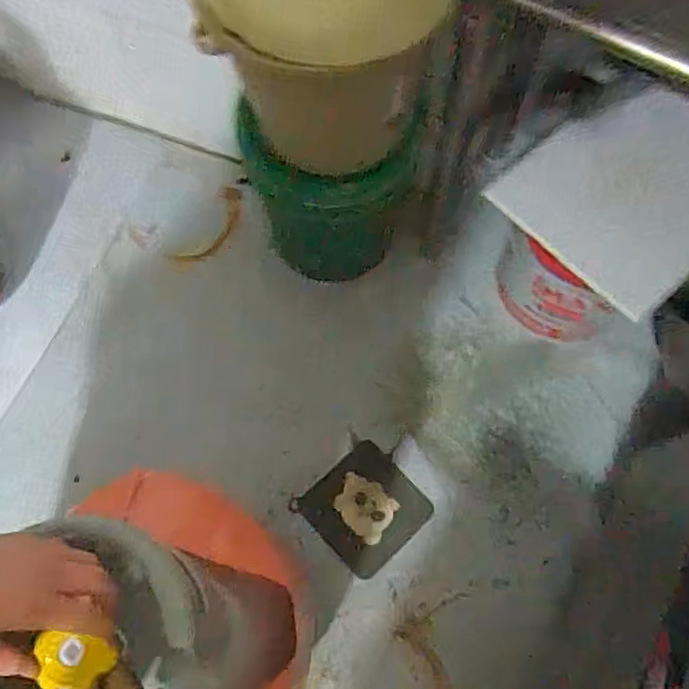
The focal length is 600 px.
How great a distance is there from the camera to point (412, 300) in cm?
129.7

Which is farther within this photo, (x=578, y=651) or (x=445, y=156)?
(x=445, y=156)

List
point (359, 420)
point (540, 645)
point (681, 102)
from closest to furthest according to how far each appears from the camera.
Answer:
point (681, 102)
point (540, 645)
point (359, 420)

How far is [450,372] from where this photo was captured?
1.257m

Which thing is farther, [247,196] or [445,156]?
[247,196]

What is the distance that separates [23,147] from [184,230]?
389mm

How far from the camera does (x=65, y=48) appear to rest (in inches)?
48.03

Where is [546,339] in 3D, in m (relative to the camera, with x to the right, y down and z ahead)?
(0.413, -0.011, 1.229)

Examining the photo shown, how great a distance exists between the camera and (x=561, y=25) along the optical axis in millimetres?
747

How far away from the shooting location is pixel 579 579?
1048 mm

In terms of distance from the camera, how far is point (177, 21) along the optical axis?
1103 mm

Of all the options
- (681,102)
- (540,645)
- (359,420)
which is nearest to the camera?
(681,102)

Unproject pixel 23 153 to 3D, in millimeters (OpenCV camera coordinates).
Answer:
(-705, -419, 1320)

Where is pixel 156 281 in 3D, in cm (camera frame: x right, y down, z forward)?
(-42.5, -14.3, 136.0)

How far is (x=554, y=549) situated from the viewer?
108.7 centimetres

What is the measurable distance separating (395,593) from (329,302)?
61.7cm

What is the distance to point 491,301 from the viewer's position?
4.121 ft

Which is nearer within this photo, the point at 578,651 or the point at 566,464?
the point at 578,651

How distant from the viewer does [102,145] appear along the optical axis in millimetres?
1347

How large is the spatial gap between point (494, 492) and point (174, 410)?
2.373 ft

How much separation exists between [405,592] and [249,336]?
2.092 ft

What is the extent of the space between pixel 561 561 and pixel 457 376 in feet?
1.303

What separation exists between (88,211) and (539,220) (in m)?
0.960
